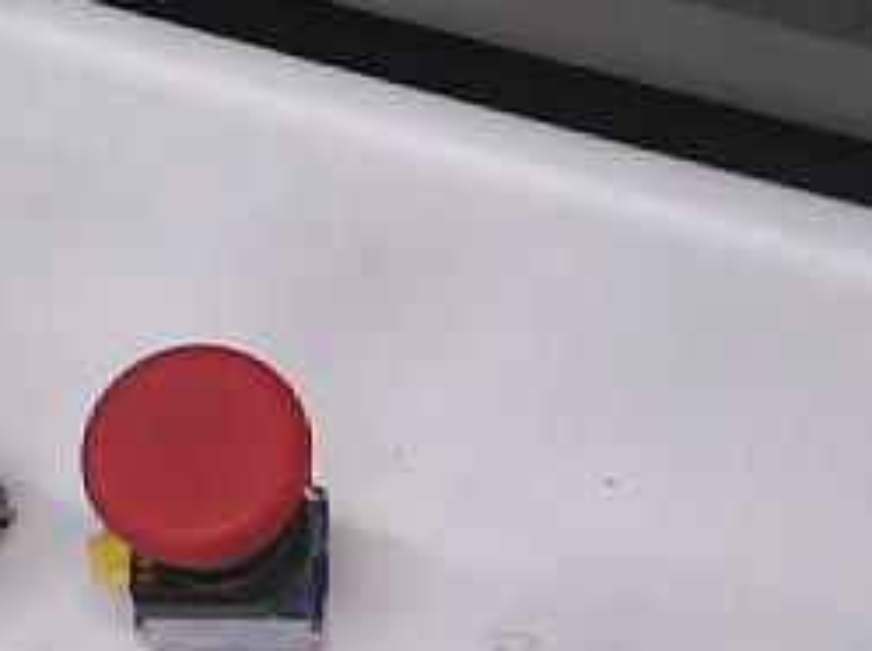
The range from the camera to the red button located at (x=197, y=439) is 28 cm.
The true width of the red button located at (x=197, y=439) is 4 cm.
